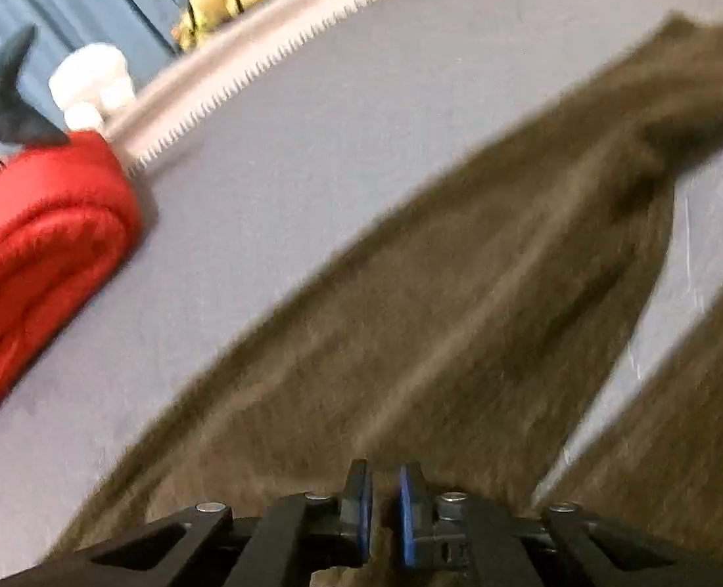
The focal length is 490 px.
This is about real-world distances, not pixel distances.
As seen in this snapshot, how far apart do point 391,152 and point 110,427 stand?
381 mm

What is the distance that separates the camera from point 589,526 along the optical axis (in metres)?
0.08

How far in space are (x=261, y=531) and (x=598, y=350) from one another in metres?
0.18

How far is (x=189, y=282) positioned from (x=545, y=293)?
40.7 centimetres

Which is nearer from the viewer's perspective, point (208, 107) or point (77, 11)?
point (208, 107)

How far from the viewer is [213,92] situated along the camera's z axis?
44.10 inches

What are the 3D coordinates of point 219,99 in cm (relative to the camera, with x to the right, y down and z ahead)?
(-35.4, -49.4, 112.9)

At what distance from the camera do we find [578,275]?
0.21 metres

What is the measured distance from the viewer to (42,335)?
0.67m

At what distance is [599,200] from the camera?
220 mm

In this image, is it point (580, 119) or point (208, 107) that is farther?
point (208, 107)

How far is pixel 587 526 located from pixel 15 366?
0.86m

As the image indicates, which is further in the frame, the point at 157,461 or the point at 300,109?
the point at 300,109

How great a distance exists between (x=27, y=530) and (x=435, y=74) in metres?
0.70

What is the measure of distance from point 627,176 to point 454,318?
0.404 feet

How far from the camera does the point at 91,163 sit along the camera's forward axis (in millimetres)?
728

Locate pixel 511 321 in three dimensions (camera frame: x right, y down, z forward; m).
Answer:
(0.065, 0.011, 0.207)

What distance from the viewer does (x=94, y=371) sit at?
0.52 metres

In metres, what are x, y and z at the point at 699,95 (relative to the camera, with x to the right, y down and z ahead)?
(0.213, -0.138, 0.244)

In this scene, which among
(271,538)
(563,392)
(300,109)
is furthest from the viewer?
(300,109)

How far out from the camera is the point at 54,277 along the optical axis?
64.1 centimetres

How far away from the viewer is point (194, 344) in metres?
0.42

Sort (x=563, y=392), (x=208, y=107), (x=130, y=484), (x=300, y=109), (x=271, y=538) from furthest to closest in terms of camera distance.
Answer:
(x=208, y=107), (x=300, y=109), (x=130, y=484), (x=563, y=392), (x=271, y=538)
